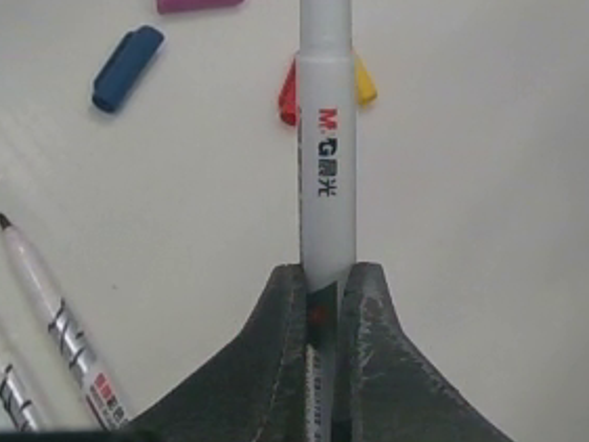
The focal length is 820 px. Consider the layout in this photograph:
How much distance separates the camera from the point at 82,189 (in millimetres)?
316

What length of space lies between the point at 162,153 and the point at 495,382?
17.1 cm

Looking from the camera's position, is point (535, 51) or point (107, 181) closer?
point (107, 181)

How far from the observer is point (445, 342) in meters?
0.351

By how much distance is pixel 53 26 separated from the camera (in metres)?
0.336

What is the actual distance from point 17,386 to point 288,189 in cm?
13.1

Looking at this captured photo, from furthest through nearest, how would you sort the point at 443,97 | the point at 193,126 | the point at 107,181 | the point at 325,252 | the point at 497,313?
the point at 443,97
the point at 497,313
the point at 193,126
the point at 107,181
the point at 325,252

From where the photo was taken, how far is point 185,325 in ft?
1.020

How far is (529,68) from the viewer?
43.8 centimetres

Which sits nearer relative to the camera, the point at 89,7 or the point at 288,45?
the point at 89,7

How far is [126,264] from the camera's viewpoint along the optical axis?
1.021 ft

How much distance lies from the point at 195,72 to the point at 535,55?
0.202 meters

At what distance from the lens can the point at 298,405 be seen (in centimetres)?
9.0

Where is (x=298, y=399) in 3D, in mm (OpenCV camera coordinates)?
(1, 19, 91)

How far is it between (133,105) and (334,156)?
21.8 centimetres

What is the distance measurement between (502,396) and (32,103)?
0.227 meters

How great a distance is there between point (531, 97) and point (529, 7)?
0.065 m

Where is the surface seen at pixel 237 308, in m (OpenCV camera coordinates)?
(-0.021, 0.033, 0.320)

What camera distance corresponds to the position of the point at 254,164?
0.349 metres

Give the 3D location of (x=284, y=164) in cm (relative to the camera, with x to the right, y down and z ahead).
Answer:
(-0.4, -2.5, 35.4)

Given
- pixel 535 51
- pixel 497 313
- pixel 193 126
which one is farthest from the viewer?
pixel 535 51

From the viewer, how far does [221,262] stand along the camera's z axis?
0.326 m

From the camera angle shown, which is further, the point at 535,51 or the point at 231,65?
the point at 535,51
